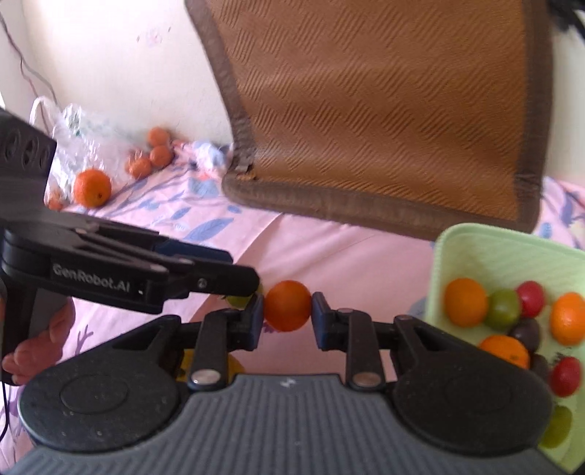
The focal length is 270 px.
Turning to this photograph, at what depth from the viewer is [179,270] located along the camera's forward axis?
0.397 feet

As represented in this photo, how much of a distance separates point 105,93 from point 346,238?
542mm

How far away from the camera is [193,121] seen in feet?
1.260

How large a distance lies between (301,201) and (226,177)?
0.399 feet

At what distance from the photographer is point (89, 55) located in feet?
1.138

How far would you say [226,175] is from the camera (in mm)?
346

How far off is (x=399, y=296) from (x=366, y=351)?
0.132 meters

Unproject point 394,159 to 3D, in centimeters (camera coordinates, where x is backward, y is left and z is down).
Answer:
(-26.5, -11.4, -8.1)

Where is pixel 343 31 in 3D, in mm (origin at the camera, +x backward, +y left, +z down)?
(-201, -54, -192)

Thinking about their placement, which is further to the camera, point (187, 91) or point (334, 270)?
point (187, 91)

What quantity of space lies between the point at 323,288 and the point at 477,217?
6.46 inches

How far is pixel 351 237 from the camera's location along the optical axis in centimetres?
23.8

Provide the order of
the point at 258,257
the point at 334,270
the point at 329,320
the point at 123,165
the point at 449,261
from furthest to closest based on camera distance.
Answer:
the point at 123,165 > the point at 258,257 > the point at 334,270 > the point at 449,261 > the point at 329,320

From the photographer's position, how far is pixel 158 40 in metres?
0.290

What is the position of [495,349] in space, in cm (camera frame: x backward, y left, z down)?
(-10.8, -11.5, 6.3)

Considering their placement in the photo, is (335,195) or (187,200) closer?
(335,195)

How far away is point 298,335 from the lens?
175mm

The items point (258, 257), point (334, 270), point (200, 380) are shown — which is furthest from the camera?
point (258, 257)

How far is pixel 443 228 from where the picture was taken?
8.61 inches

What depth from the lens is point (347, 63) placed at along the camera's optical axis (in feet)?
0.732

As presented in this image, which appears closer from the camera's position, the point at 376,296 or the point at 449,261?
the point at 449,261

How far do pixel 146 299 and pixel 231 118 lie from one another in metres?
0.308

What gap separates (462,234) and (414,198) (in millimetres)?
95
